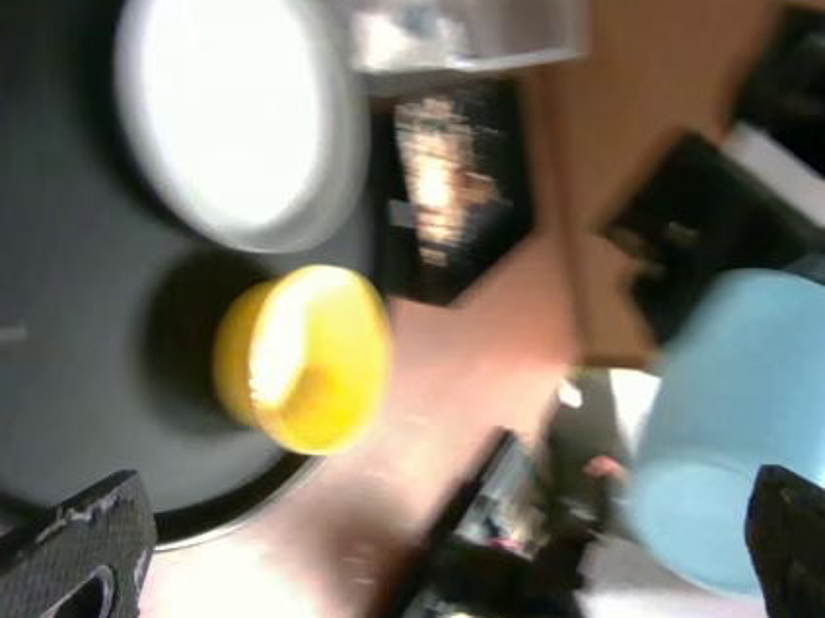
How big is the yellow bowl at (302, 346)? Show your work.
Physical span: about 11.4 cm
Edges: (301, 269), (301, 451)
Span in the image = 451 - 269 = 182 px
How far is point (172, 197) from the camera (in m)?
0.34
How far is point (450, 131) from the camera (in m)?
0.63
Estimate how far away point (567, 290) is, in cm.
91.1
